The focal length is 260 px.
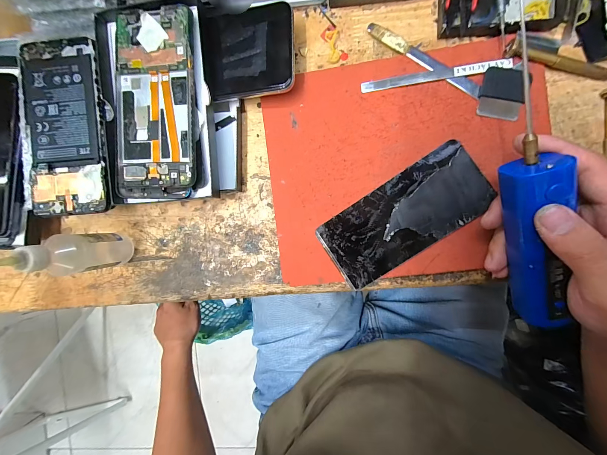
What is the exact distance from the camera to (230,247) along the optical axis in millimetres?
270

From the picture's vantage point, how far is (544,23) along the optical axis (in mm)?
227

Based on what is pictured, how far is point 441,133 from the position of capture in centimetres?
24.0

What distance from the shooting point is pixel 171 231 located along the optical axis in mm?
274

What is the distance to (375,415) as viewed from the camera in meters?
0.295

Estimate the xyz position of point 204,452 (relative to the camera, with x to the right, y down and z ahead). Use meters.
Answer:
(-0.141, 0.319, 0.372)

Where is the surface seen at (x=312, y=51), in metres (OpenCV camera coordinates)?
(0.009, -0.170, 0.255)

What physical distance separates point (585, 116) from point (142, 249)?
44.0 cm

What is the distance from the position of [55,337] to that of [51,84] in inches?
51.24

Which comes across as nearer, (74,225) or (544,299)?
(544,299)

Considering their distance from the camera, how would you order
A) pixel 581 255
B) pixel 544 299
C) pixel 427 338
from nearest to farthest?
pixel 581 255 < pixel 544 299 < pixel 427 338

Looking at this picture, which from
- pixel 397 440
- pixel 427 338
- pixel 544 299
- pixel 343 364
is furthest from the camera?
pixel 427 338

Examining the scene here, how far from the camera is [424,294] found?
0.432 m

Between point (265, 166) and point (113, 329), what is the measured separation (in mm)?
1147

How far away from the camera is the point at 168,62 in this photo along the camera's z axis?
0.752 ft

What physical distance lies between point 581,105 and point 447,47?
127 mm

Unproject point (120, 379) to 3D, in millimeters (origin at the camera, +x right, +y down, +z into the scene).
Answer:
(-723, 601, 1035)

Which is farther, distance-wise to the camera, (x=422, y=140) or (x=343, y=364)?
(x=343, y=364)

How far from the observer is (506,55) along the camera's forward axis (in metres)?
0.227

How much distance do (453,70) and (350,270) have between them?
203mm

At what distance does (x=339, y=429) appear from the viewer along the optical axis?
28.8cm

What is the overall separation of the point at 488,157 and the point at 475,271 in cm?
10.4

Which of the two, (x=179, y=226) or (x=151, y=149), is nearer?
(x=151, y=149)
